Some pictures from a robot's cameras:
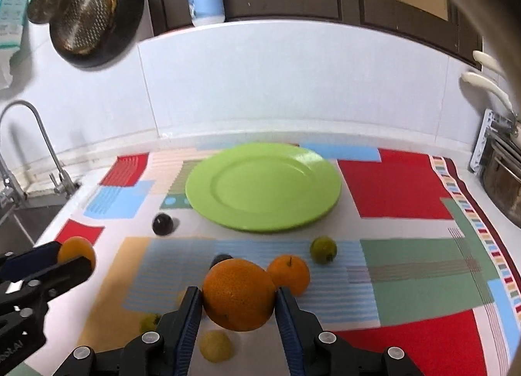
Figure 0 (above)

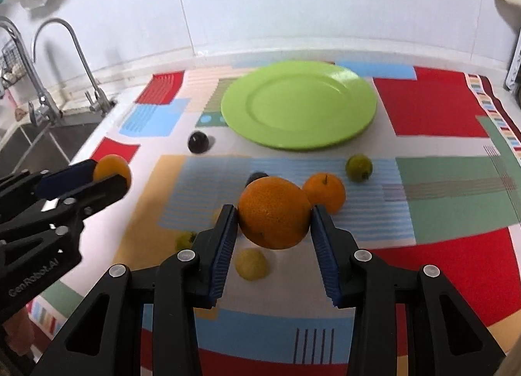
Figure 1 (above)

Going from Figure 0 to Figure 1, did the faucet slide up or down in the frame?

up

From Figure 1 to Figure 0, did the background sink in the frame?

yes

